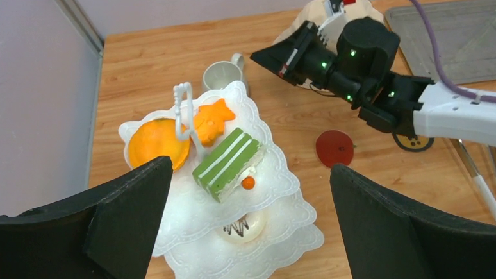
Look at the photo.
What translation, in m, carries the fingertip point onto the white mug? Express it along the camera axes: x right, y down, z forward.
(-0.057, -0.138, 0.412)
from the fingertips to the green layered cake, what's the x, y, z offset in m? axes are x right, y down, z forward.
(-0.014, 0.003, 0.105)
